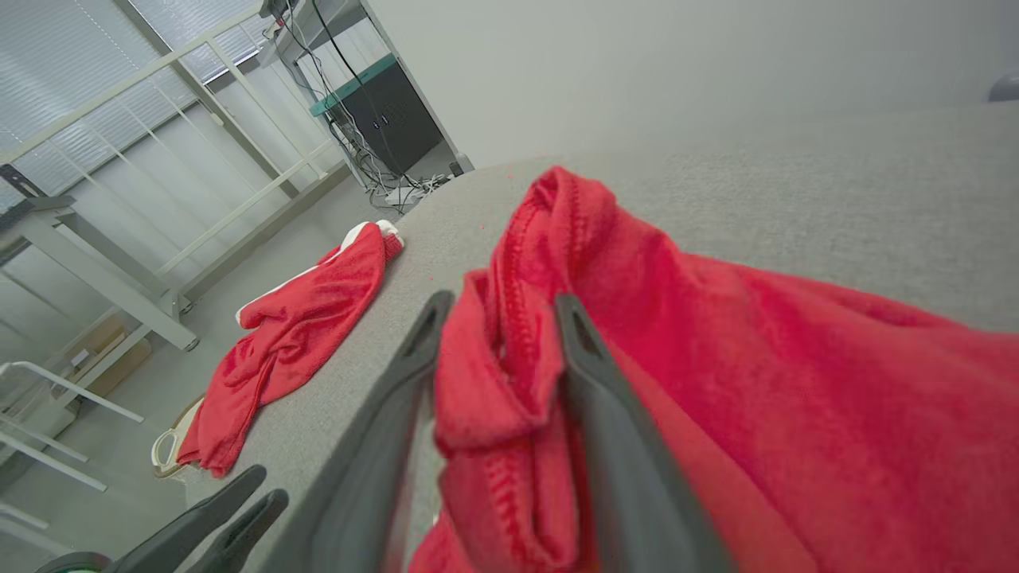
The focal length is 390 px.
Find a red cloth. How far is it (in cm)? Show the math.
Location: (302, 319)
Endpoints: (178, 454), (378, 227)
Size in pixels = √((378 - 178)² + (454 - 227)²) = 303 px
Real size ≈ 27.6 cm
Distance = focal length × real size / size in pixels = 390 × 27.6 / 303 = 35.5 cm
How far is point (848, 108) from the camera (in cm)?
46.3
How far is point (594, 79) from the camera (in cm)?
65.6
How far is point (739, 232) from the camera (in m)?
0.21
